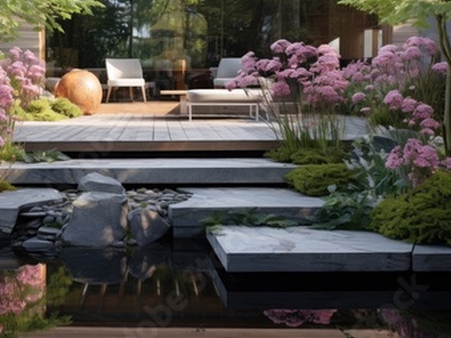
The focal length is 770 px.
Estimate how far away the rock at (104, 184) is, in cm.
583.6
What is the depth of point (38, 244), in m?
5.209
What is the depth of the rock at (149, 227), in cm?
537.9
